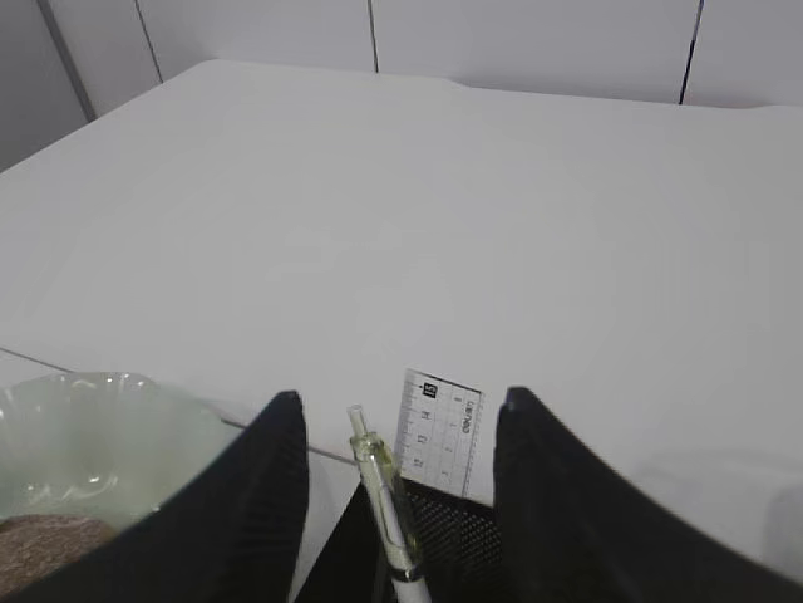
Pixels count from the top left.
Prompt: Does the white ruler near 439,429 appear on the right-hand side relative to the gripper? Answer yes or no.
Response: Yes

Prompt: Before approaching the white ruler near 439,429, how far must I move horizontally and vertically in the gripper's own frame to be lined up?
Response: Right 0.016 meters, down 0.066 meters.

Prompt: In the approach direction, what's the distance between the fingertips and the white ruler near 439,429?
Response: Roughly 0.077 meters.

